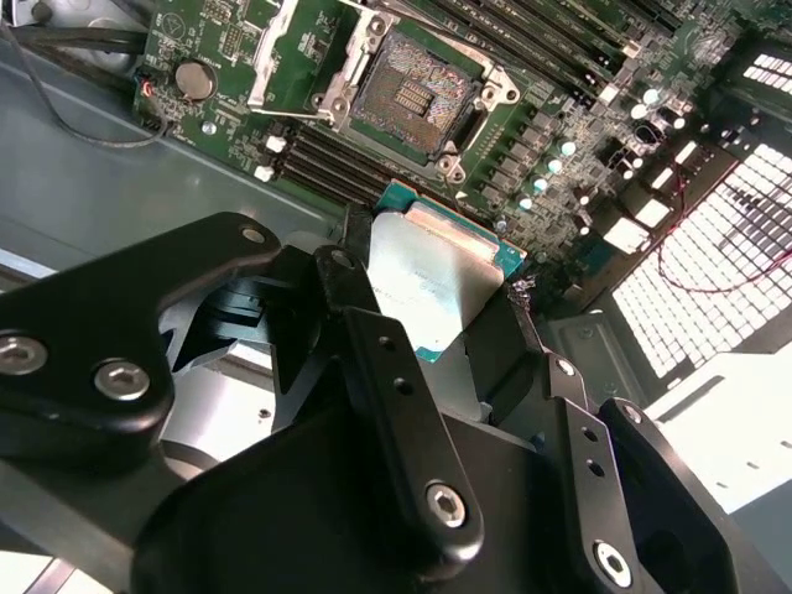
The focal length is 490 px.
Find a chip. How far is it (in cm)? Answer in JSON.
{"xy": [413, 98], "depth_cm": 27.6}
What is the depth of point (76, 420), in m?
0.056
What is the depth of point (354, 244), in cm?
13.2
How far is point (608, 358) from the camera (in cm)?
27.2
